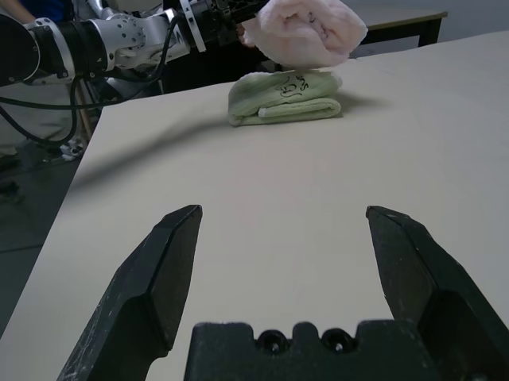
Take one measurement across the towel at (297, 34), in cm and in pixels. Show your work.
Actual span ≈ 17.0 cm
Endpoints: (244, 34), (366, 34)
Apparent span = 366 − 244 = 122 px
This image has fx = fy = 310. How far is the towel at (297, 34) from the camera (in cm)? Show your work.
Depth = focal length × actual span ÷ apparent span = 310 × 17.0 ÷ 122 = 43.2 cm
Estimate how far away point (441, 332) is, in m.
0.078
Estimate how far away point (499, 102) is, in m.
0.475
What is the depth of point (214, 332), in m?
0.063
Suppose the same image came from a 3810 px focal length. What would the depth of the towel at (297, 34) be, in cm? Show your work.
Depth = focal length × actual span ÷ apparent span = 3810 × 17.0 ÷ 122 = 530.9 cm
